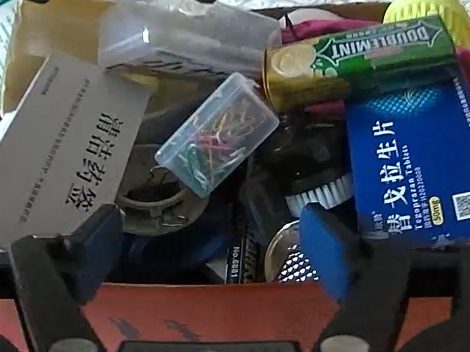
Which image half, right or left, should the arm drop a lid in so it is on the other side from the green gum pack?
left

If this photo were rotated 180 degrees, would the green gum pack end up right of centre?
no

